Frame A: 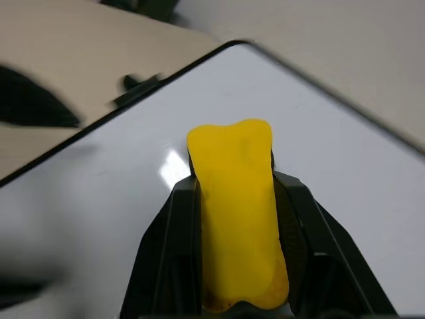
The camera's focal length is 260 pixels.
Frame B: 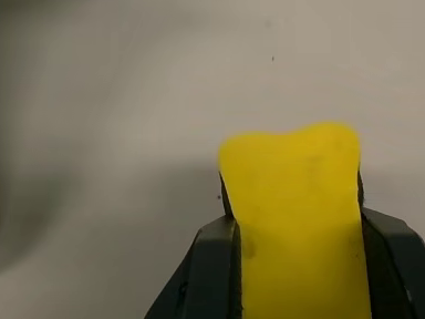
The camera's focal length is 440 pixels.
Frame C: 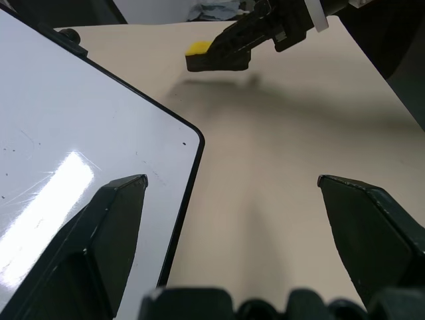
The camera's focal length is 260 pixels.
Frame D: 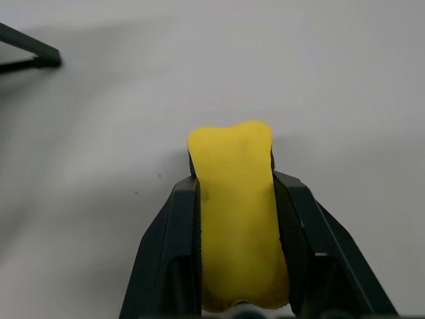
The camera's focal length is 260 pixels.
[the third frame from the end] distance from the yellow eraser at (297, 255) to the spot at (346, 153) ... 30 mm.
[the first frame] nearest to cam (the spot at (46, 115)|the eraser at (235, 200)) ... The eraser at (235, 200).
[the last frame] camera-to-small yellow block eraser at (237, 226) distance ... 84 mm.
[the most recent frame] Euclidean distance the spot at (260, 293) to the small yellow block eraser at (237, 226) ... 20 mm.
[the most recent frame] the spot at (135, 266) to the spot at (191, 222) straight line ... 16 mm.
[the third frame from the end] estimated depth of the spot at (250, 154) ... 104 mm.
